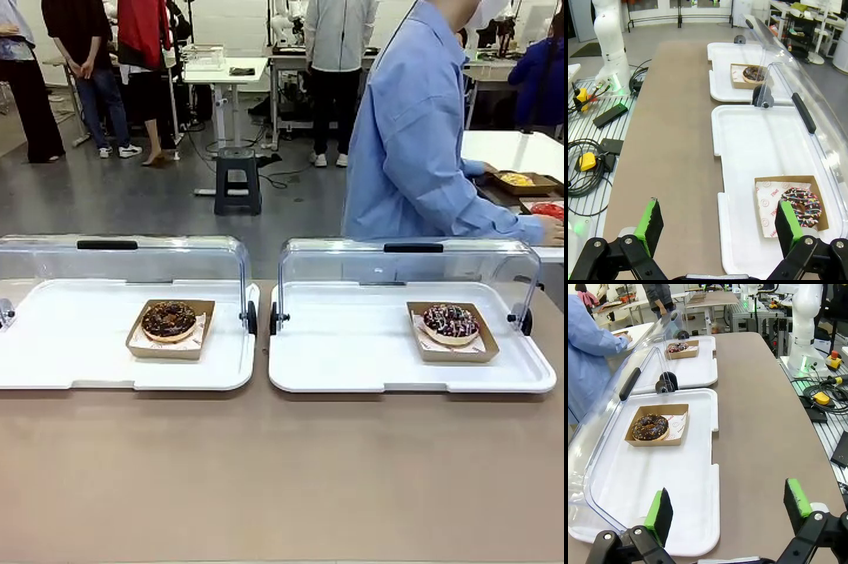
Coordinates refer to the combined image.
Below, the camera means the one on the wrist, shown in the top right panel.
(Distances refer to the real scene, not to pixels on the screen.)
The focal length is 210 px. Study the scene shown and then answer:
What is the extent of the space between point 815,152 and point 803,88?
0.205 meters

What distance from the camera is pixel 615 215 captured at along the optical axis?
39.8cm

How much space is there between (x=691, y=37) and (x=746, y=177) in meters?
3.340

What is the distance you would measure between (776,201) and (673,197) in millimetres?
218

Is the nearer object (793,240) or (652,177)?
(793,240)

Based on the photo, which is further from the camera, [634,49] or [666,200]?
[634,49]

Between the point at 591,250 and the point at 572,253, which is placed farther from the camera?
the point at 572,253

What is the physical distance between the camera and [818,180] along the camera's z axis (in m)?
0.444

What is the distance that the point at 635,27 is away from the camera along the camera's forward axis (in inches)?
148.84

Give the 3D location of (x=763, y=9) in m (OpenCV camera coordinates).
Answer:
(1.099, -2.582, 3.524)

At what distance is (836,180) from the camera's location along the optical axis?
0.254 m

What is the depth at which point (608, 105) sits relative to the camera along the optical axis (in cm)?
87.3

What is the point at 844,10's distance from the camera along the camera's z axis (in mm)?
2698

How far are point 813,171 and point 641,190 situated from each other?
40.6cm

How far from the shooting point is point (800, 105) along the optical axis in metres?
0.325

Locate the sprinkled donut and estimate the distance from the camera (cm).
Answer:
(802, 206), 37.5 cm

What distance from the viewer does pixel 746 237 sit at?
368mm

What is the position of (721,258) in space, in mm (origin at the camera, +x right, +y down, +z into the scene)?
(25, 210, 333)
